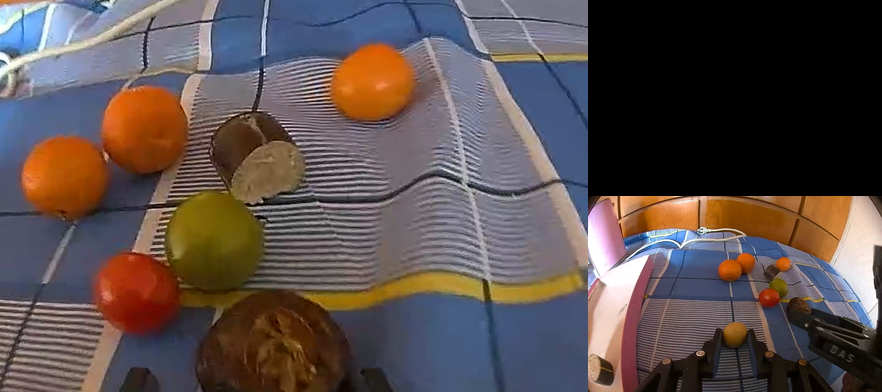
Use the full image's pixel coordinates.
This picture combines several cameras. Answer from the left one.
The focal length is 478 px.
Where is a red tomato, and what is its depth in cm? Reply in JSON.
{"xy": [137, 292], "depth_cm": 14.5}
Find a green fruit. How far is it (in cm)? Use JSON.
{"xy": [215, 241], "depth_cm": 14.9}
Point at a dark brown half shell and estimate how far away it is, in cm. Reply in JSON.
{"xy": [273, 361], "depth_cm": 12.0}
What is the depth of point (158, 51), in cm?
28.3
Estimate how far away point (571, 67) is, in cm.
21.1
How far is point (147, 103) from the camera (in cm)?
19.7
